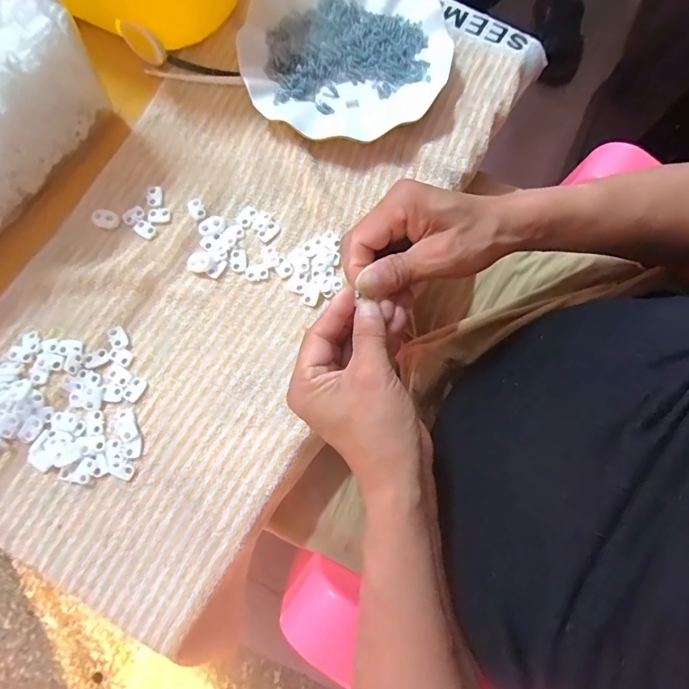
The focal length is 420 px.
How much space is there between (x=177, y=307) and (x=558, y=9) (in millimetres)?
1800

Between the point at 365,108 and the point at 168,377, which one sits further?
the point at 365,108

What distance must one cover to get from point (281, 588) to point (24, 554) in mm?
547

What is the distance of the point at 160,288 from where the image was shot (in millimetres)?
344

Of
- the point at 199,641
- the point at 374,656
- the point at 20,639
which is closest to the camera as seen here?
the point at 374,656

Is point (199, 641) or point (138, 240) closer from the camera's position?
point (199, 641)

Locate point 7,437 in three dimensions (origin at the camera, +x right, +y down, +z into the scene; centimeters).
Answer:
(-25.2, 7.0, 31.6)

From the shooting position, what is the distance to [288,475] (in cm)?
31.8

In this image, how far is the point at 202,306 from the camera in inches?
13.52

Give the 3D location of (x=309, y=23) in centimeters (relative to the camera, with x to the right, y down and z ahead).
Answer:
(-3.2, -29.5, 38.9)

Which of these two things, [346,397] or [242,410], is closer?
[346,397]

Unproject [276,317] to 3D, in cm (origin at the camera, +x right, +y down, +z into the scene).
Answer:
(-5.5, -2.2, 34.2)

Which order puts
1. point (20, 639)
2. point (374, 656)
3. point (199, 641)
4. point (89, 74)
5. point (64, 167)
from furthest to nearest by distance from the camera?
point (20, 639) > point (64, 167) > point (89, 74) > point (199, 641) > point (374, 656)

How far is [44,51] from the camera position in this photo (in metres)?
0.293

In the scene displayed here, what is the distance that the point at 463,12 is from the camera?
16.12 inches

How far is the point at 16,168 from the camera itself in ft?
1.065

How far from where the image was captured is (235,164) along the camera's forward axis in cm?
37.1

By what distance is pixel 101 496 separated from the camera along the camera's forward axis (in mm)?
313

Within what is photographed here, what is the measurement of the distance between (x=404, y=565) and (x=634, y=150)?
0.400 metres

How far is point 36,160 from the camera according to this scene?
0.330 metres

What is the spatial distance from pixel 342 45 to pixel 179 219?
0.713 feet

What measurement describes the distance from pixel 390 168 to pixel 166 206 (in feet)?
0.643

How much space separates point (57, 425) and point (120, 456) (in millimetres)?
53
